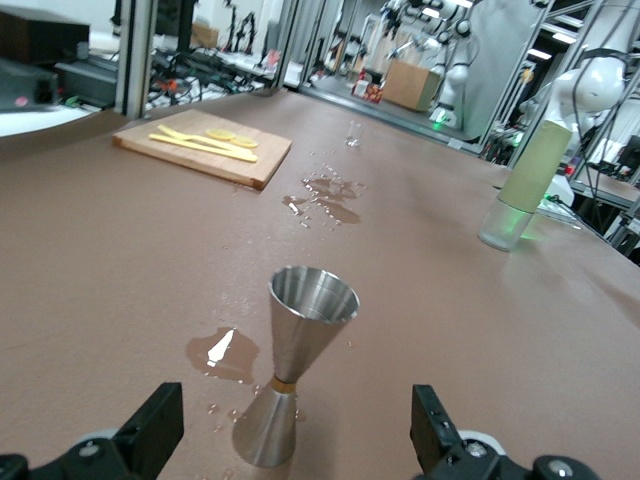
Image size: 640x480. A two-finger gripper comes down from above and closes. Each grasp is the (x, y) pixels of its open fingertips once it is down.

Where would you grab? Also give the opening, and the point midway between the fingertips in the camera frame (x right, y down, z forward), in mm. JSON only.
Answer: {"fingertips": [[239, 311], [360, 355]], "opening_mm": 68, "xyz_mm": [-12, 47, 205]}

